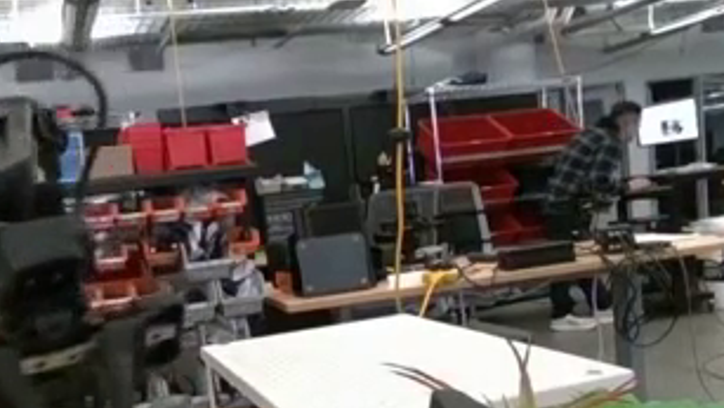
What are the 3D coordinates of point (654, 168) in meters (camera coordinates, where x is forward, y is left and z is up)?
(5.246, -1.809, 0.199)

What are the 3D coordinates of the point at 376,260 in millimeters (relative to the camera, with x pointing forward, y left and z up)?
(2922, -44, -218)

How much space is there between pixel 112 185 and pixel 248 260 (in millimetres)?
484

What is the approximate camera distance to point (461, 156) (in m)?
4.004

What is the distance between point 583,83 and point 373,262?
10.459ft

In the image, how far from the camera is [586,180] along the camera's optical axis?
3.193 m

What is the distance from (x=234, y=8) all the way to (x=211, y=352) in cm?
423.6

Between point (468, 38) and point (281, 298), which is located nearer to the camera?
point (281, 298)

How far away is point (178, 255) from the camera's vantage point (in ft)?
7.779

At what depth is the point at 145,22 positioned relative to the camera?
182.48 inches

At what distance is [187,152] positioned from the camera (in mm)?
2439

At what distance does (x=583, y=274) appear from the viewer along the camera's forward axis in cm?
281.8

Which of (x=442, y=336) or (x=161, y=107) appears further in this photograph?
(x=161, y=107)

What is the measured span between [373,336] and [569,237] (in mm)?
2481

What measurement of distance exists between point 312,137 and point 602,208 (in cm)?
197.1

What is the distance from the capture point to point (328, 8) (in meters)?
4.913

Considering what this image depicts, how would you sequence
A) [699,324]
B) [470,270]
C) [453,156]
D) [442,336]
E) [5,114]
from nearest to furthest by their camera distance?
[5,114], [442,336], [470,270], [453,156], [699,324]

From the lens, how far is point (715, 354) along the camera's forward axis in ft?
13.428

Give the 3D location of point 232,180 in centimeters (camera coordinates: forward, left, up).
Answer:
(248.0, 42.7, 7.6)

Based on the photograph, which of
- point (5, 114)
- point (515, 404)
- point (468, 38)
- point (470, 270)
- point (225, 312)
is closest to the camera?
point (515, 404)

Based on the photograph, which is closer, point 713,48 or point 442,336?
point 442,336

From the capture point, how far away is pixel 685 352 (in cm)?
417.0

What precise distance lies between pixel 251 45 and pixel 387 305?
2.714 m
